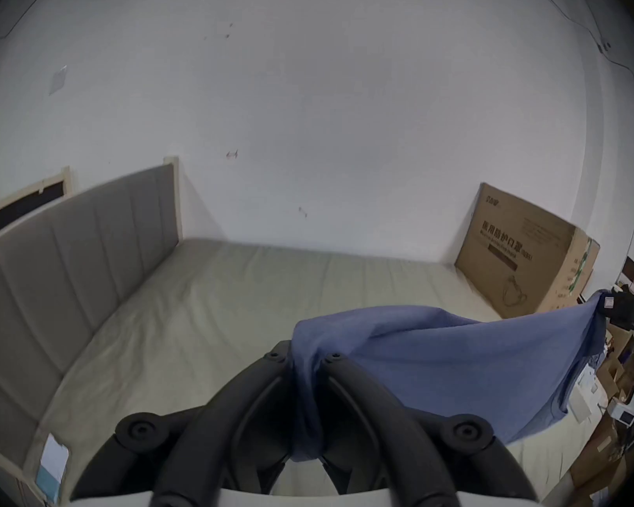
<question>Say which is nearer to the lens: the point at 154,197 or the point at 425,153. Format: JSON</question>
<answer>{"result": "point at 154,197"}</answer>
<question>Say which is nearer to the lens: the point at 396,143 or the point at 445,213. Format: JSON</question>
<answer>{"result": "point at 396,143"}</answer>
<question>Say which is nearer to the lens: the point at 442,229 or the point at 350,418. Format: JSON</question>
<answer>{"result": "point at 350,418"}</answer>
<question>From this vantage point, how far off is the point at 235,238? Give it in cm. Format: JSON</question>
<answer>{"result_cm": 101.8}</answer>
